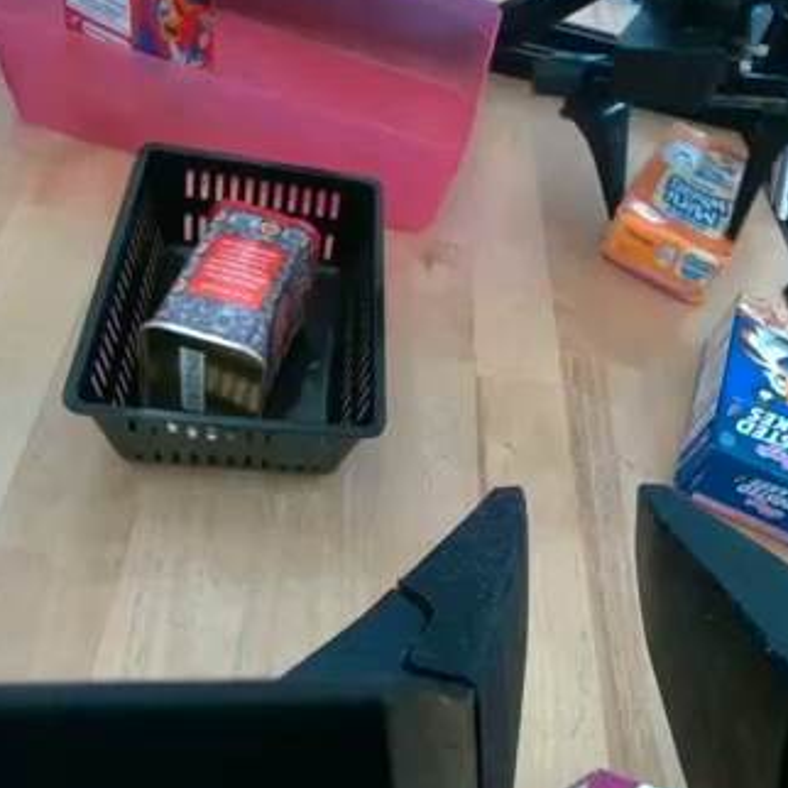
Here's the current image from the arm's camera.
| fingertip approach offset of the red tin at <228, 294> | 7.7 inches |
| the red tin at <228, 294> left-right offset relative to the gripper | left 4.5 inches |
